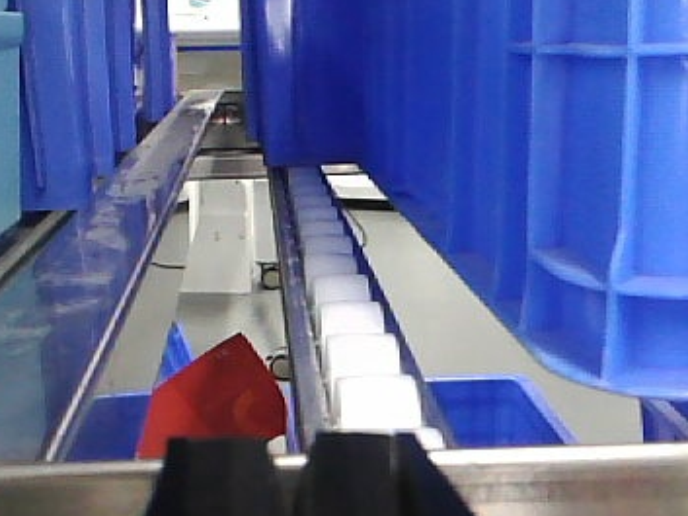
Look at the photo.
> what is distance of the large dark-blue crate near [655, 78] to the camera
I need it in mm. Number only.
226
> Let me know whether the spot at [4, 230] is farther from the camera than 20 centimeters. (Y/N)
Y
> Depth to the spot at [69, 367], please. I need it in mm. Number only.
231
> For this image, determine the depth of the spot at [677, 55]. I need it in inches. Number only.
8.8
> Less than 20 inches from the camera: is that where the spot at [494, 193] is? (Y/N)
Y
